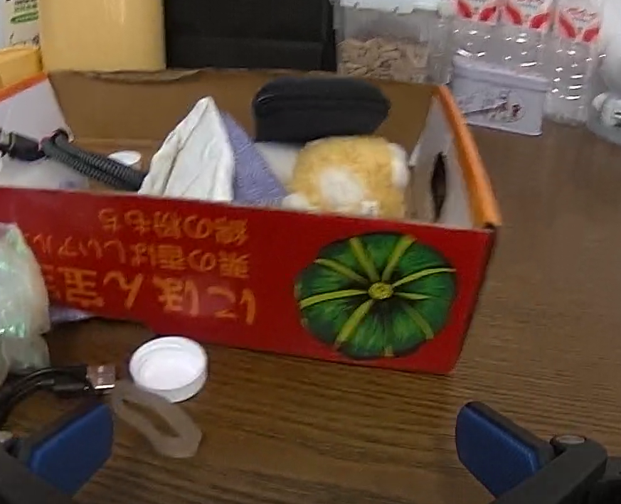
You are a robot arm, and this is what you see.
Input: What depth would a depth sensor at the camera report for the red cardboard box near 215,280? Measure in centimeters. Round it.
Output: 20
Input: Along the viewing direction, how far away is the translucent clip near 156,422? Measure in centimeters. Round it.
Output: 18
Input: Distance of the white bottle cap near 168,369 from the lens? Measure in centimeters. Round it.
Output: 20
